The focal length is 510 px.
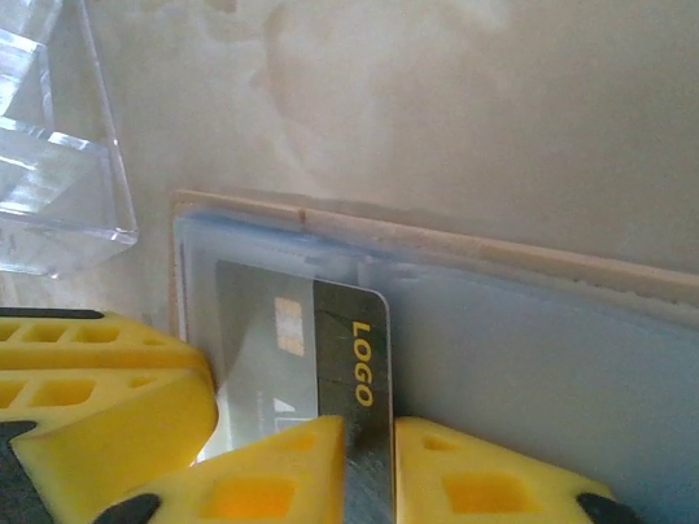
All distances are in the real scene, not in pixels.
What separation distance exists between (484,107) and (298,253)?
4.9 centimetres

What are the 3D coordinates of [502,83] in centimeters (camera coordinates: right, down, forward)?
(2.2, -2.6, 7.2)

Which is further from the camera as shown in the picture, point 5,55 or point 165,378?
point 5,55

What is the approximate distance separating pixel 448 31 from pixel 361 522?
93mm

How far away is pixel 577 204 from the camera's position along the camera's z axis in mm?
68

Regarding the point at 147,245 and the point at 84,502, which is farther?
the point at 147,245

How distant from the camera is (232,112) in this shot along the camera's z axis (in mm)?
123

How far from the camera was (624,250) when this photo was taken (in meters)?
0.065

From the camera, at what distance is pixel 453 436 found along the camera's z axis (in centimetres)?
8.0

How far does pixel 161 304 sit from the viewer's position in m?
0.174

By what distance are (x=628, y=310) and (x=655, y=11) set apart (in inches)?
1.45

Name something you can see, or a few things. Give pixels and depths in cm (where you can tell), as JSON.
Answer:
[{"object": "clear plastic box", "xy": [33, 127]}, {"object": "dark card", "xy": [344, 367], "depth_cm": 9.9}]

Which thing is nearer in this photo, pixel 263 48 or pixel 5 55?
pixel 263 48

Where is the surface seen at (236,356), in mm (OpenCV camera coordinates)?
(-28, 23, 127)

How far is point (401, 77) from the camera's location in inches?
3.35

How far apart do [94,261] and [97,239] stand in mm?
27

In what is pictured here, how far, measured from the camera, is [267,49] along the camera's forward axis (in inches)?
4.31

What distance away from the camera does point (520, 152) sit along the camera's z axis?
0.237 feet
